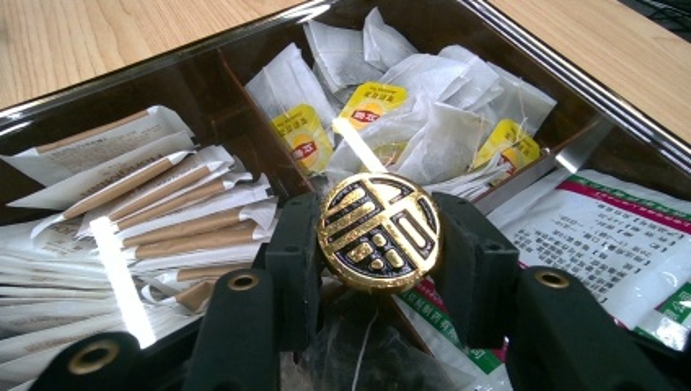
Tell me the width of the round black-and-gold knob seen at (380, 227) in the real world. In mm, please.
~28 mm
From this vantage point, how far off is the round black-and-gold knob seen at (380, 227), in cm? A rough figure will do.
~8 cm
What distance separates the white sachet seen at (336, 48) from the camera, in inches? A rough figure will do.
~7 in
